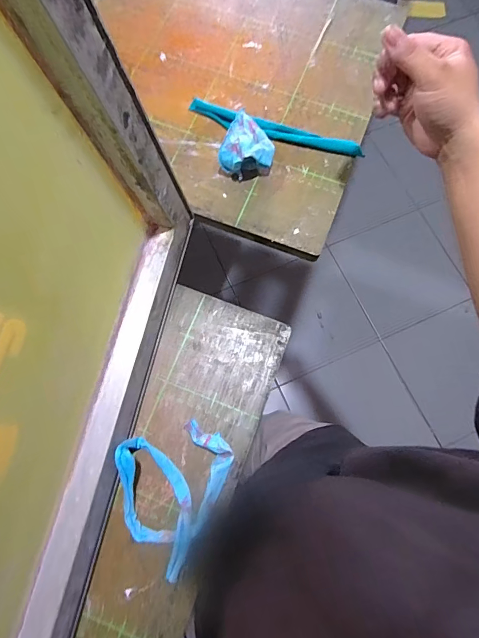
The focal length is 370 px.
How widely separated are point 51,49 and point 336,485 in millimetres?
341

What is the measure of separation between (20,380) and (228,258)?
1.112 metres

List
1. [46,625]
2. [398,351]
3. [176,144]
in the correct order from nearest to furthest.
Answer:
[46,625], [176,144], [398,351]

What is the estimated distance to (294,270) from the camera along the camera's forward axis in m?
1.321

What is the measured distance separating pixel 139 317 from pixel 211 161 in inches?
8.52

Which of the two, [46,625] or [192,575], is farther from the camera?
[192,575]

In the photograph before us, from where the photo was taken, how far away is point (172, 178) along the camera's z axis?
343 mm

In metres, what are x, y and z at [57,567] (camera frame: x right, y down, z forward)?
(-0.138, 0.189, 0.282)

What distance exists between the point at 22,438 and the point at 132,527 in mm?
141

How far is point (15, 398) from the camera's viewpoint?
9.07 inches

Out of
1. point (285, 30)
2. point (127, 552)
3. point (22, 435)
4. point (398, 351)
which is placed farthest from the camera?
point (398, 351)

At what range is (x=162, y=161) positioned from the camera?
0.319 meters

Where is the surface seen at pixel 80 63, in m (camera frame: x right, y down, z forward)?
(-0.089, -0.143, 0.208)

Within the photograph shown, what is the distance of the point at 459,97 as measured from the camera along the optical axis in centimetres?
29.0

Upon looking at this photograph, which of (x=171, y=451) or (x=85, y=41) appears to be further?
(x=171, y=451)

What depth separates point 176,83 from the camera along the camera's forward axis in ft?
1.527

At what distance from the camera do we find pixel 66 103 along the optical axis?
0.768 feet

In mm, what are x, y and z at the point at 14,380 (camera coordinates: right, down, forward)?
(-138, 38, 228)

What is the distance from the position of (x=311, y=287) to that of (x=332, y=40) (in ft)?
3.020

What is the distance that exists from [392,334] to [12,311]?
4.124ft

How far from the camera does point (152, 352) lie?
0.365m

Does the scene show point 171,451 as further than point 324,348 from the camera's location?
No

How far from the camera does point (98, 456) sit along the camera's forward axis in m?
0.306
